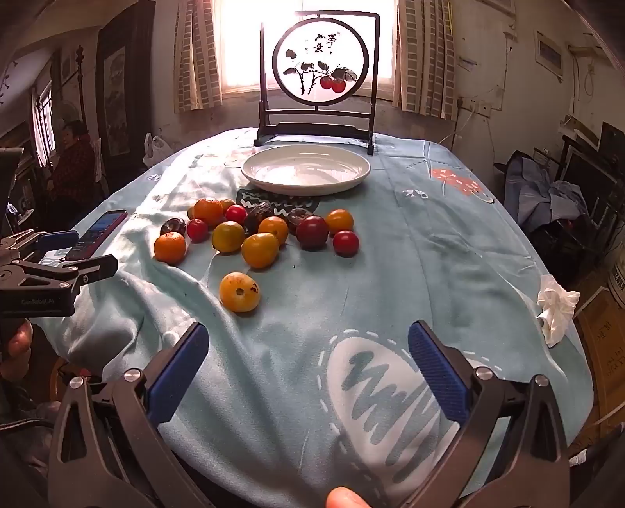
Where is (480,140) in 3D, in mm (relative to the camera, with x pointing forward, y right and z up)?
(1011, 988, 657)

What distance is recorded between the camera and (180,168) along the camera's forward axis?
0.533m

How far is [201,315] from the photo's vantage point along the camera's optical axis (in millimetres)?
204

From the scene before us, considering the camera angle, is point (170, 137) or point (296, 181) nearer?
point (296, 181)

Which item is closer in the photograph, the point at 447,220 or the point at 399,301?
the point at 399,301

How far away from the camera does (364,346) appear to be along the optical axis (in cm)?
18.3

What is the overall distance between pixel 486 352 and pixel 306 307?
185 mm

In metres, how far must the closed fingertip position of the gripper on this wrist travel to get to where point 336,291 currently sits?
0.112

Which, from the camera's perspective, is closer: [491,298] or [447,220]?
[491,298]

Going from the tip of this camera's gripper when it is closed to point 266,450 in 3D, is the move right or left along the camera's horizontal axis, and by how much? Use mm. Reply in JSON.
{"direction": "left", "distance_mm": 29}

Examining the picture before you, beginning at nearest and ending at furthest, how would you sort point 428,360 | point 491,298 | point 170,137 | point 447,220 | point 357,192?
point 428,360
point 491,298
point 447,220
point 357,192
point 170,137

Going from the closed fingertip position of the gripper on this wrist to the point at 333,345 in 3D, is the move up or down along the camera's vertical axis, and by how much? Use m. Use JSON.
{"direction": "down", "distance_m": 0.036}

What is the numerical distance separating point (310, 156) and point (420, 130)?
94.8cm

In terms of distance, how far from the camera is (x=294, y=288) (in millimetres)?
244

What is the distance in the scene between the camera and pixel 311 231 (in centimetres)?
28.2

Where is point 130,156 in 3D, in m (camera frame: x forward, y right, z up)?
(1.299, -1.323, 0.725)

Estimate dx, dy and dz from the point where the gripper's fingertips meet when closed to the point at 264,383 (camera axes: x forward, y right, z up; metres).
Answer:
(0.022, -0.033, -0.054)

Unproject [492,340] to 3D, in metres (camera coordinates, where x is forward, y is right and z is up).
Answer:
(0.177, 0.182, -0.086)

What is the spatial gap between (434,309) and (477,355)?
2.67 inches

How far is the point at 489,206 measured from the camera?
1.300 ft

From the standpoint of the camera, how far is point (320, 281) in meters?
0.251

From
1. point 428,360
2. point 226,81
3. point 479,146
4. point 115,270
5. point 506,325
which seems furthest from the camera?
point 226,81

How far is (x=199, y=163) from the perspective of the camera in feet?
1.814

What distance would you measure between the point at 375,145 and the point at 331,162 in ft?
0.908

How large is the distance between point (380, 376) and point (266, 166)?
0.471m

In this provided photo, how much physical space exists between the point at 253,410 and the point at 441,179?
54.9 centimetres

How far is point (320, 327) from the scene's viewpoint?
0.199 meters
